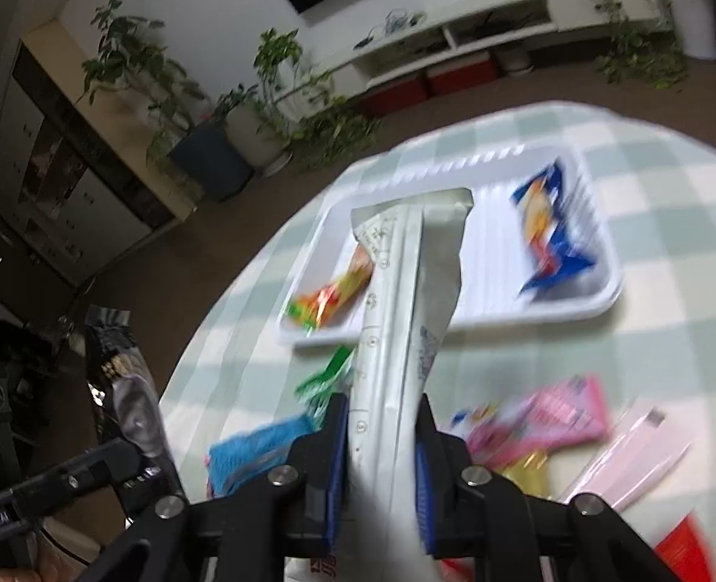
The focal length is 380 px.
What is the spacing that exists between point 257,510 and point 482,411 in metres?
0.154

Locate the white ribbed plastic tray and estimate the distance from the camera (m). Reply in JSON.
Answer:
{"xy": [604, 302], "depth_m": 0.184}

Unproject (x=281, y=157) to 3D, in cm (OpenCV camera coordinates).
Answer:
(-47.5, -82.1, 218.3)

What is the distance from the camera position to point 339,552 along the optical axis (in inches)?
3.30

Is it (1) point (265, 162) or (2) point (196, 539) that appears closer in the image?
(2) point (196, 539)

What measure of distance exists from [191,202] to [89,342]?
3073mm

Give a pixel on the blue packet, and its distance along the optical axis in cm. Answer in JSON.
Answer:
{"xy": [551, 228], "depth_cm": 22.3}

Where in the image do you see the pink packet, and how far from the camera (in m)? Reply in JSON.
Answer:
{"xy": [548, 415], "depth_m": 0.165}

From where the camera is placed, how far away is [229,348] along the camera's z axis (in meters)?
0.402

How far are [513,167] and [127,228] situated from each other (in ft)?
12.330

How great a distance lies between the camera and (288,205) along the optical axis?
182.7cm

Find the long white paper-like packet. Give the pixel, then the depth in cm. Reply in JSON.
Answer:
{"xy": [407, 326], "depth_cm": 11.4}

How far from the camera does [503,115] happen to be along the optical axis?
43.2 cm

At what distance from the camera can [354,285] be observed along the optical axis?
33.4cm

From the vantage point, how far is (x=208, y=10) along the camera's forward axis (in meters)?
1.672

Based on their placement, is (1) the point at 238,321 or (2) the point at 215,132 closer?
(1) the point at 238,321

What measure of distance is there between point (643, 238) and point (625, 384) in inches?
4.75

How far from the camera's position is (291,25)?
172.6 centimetres

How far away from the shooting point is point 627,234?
231mm

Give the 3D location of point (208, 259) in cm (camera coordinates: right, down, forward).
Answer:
(-83.9, -17.9, 199.9)

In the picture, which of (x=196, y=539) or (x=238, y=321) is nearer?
(x=196, y=539)
